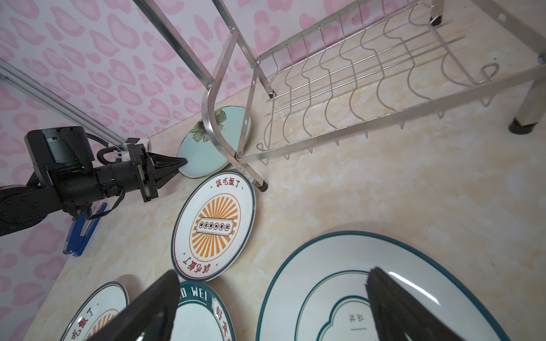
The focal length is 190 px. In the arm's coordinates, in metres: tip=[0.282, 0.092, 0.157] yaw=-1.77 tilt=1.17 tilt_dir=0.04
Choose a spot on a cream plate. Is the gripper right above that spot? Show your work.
Cream plate: at (315, 306)
Going straight down, the gripper lands at: (338, 302)
Gap right in the image ~ -0.024 m
Gap up in the image ~ -0.002 m
Image right, in the arm's axes = (cos(yaw), sin(yaw)) = (cos(-1.77), sin(-1.77)) = (-0.198, -0.980)
Image up, in the arm's axes = (-sin(yaw), cos(yaw)) = (0.980, -0.198)
Move = gap right * image right + gap up * image up = -0.024 * (-0.198, -0.980) + (-0.002) * (0.980, -0.198) = (0.003, 0.024) m
New position = tip + move = (0.282, 0.092) + (0.003, 0.024) = (0.285, 0.116) m
Distance to move = sqrt(0.003**2 + 0.024**2) = 0.024 m
Lined up (within 0.02 m)? 0.024 >= 0.02, so no
